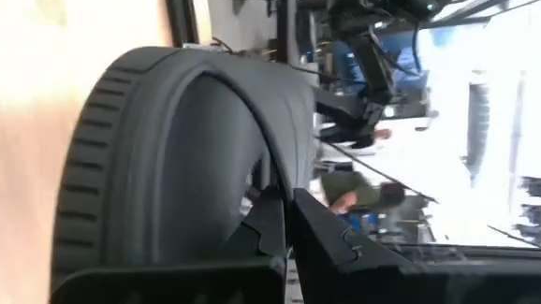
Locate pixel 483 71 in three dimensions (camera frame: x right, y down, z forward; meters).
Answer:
(2.399, -0.908, 3.429)

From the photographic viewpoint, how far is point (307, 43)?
3.515 feet

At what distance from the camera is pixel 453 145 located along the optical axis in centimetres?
359.6

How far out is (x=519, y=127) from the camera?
131.10 inches

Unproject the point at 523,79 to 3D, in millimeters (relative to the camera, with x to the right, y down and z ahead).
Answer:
(2743, -782, 3304)

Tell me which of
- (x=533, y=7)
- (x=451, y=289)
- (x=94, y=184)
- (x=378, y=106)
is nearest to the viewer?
(x=451, y=289)

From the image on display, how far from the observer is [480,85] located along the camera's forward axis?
135.31 inches

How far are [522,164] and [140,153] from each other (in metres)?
4.251

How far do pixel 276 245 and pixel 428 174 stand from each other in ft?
13.485

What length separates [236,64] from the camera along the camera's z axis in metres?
0.109

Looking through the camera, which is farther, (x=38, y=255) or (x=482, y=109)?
(x=482, y=109)

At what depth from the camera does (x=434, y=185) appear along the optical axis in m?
3.675

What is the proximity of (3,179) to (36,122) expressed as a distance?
68 millimetres

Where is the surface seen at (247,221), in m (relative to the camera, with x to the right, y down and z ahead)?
(-0.006, 0.018, 0.078)

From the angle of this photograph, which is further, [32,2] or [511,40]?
[511,40]

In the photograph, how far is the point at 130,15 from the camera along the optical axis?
1.532 feet

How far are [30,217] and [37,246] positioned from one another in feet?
0.108

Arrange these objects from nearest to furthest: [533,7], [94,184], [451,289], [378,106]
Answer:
[451,289] < [94,184] < [378,106] < [533,7]

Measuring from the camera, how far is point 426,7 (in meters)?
0.416

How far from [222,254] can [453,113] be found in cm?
415.0

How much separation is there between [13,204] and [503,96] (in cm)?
425.1

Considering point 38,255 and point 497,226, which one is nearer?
point 38,255

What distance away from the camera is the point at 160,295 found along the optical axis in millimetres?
35
